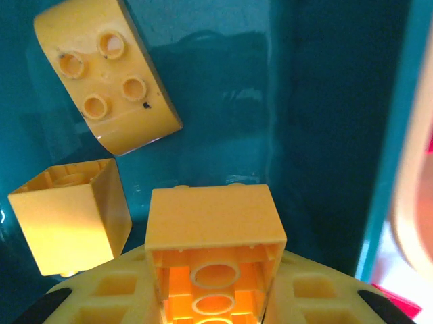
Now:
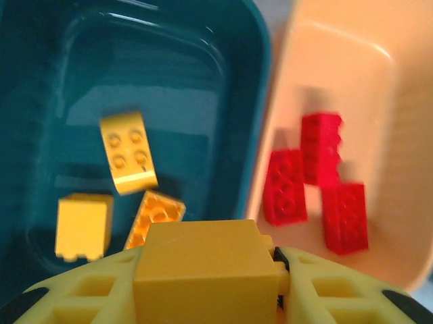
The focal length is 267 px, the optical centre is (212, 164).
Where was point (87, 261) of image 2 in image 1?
hidden
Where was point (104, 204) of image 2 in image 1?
[87, 190]
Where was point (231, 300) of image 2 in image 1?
moved
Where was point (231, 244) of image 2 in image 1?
moved
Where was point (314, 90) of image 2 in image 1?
out of view
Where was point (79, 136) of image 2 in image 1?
[21, 69]
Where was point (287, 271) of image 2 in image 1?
on the gripper
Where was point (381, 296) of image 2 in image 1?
on the gripper
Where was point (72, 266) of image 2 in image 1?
hidden
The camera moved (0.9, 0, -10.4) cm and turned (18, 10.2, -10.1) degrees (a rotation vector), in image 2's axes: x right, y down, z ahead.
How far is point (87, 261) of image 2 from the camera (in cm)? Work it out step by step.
In image 1: hidden, so can't triangulate
Estimated depth ≈ 21.4 cm
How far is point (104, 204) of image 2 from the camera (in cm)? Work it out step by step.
In image 1: (87, 190)
Lens distortion: small
Corrected for the turn = (87, 190) rotated by (-18, -10.2, 10.1) degrees = (-1, 256)
Disparity in x = -1 - 104 = -105 px
Pixels from centre = -1 - 212 = -213 px
Depth = (focal length * move right - pixels from centre * move ahead) / disparity = (267 * 0.9 - (-213) * (-10.4)) / (-105) = (240.3 - 2215.2) / (-105) = -1974.9 / (-105) = 18.8 cm
